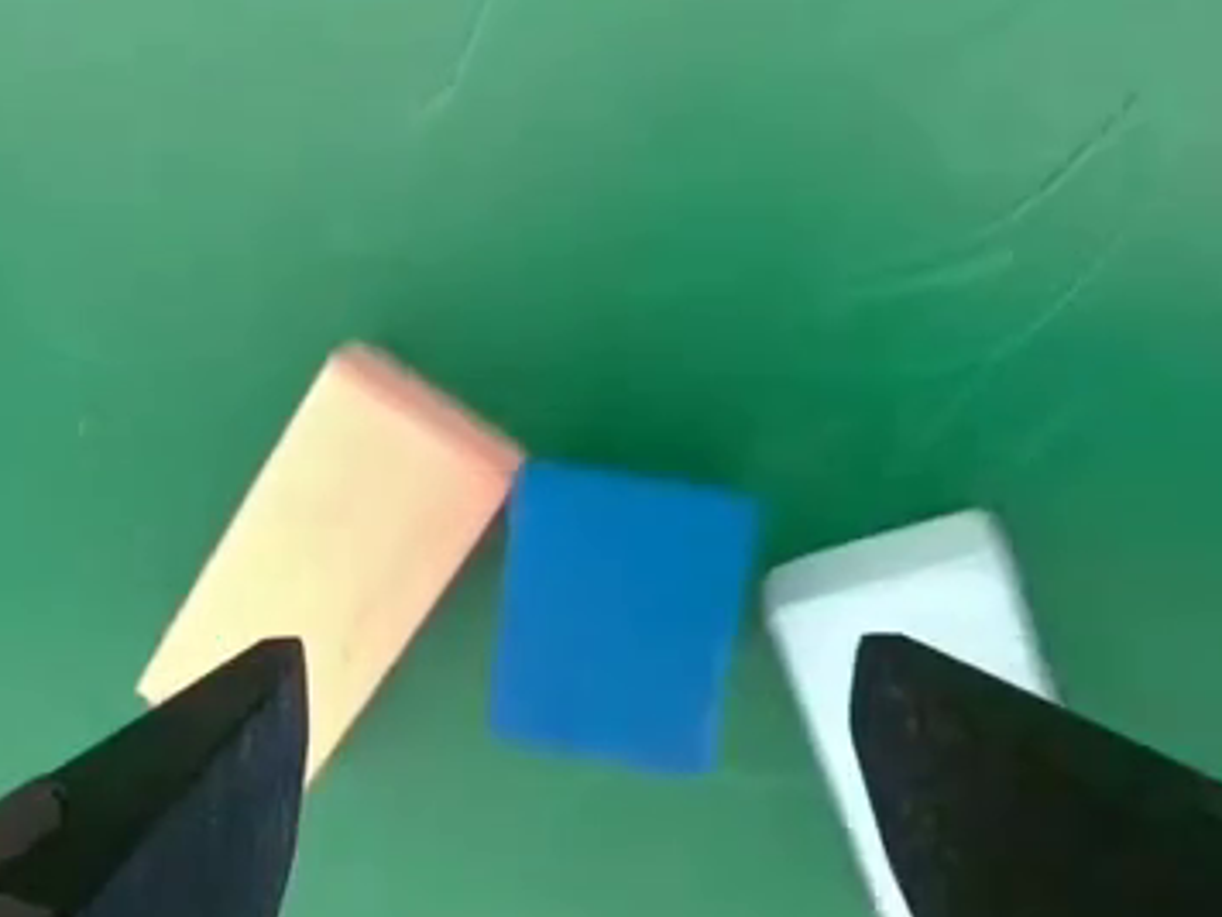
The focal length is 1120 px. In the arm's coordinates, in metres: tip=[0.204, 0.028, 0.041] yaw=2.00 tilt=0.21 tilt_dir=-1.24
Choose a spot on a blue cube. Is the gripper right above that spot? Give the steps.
Blue cube: at (619, 613)
Spot straight below the gripper: (604, 568)
Gap right in the image ≈ 0.002 m
Gap up in the image ≈ -0.005 m
Image right, in the arm's axes = (cos(yaw), sin(yaw)) = (cos(2.00), sin(2.00)) = (-0.416, 0.909)
Image up, in the arm's axes = (-sin(yaw), cos(yaw)) = (-0.909, -0.416)
Move = gap right * image right + gap up * image up = 0.002 * (-0.416, 0.909) + (-0.005) * (-0.909, -0.416) = (0.004, 0.004) m
New position = tip + move = (0.204, 0.028) + (0.004, 0.004) = (0.208, 0.032) m
Distance to move = sqrt(0.004^2 + 0.004^2) = 0.006 m
Lined up (within 0.02 m)? 0.006 < 0.02, so yes
